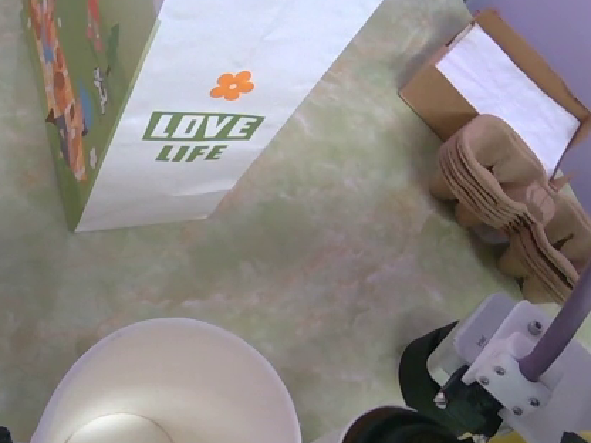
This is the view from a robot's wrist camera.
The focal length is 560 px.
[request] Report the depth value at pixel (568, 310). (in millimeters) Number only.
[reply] 170
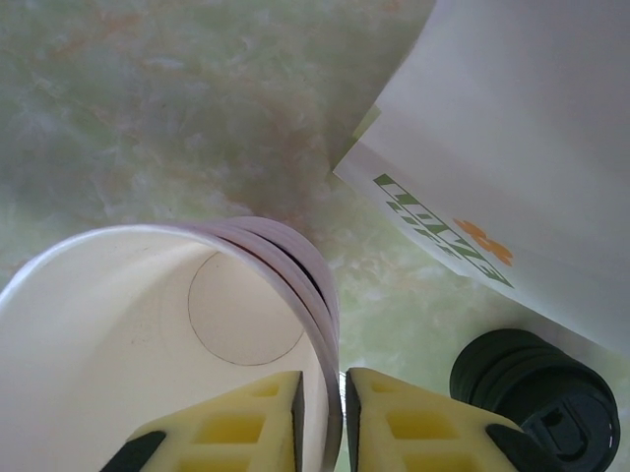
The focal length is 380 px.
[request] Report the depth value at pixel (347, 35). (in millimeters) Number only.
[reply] 283
